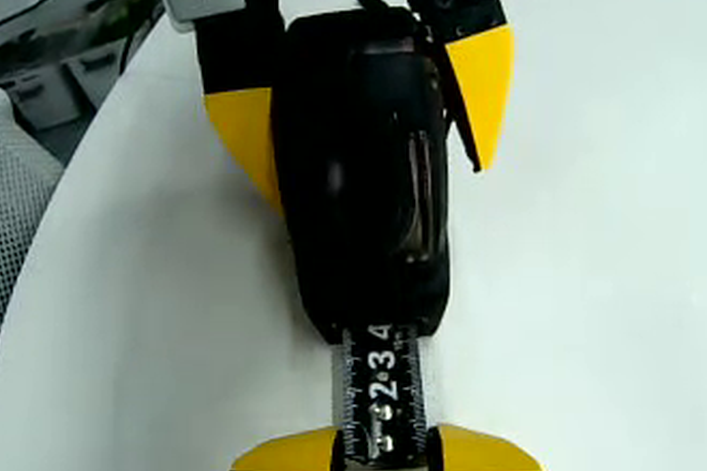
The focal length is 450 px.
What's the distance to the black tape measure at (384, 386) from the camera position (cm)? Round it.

12 cm

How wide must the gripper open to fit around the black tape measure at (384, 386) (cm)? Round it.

2 cm

